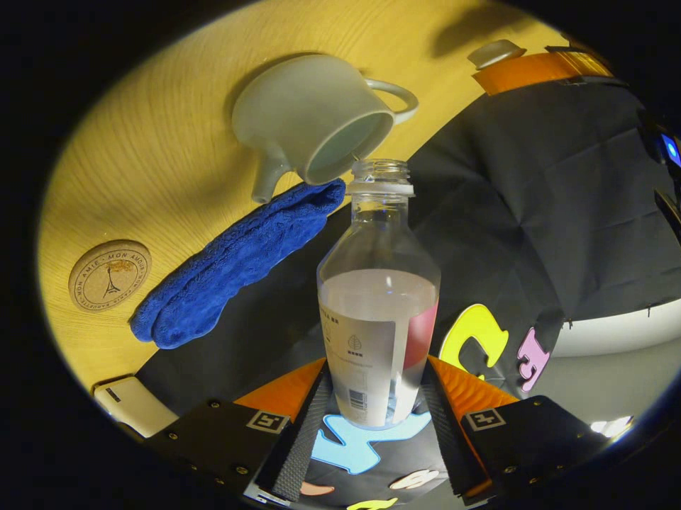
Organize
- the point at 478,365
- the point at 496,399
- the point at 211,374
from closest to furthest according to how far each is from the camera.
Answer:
the point at 496,399, the point at 211,374, the point at 478,365

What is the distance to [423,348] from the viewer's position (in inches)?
3.67

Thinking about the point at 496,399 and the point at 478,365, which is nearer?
the point at 496,399

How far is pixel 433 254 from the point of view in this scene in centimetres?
63.2

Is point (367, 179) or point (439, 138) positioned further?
point (439, 138)

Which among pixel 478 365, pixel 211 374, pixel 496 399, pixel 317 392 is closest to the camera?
pixel 496 399

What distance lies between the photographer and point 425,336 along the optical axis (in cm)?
9.1

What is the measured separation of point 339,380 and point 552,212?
946 millimetres

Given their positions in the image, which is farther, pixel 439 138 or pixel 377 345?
pixel 439 138

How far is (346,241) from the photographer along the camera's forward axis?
9.6 cm

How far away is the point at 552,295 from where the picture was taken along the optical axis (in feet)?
1.97

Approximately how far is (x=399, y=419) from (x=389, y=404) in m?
0.03

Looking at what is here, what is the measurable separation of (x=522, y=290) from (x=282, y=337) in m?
0.79

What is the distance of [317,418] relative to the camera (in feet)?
0.28

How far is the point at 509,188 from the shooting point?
57.7 cm

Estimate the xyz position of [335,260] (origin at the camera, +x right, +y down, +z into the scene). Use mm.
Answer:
(-2, 2, 94)

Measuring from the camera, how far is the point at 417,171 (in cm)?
61.4

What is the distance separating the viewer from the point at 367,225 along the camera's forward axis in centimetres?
9.2

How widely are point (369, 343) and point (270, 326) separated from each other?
0.42m

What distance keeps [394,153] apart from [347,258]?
544mm

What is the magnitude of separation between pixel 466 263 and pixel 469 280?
0.219ft

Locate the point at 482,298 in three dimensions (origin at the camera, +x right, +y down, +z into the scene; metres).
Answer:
(0.459, 0.163, 0.626)

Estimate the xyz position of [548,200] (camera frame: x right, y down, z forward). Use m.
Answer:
(0.758, -0.244, 0.554)
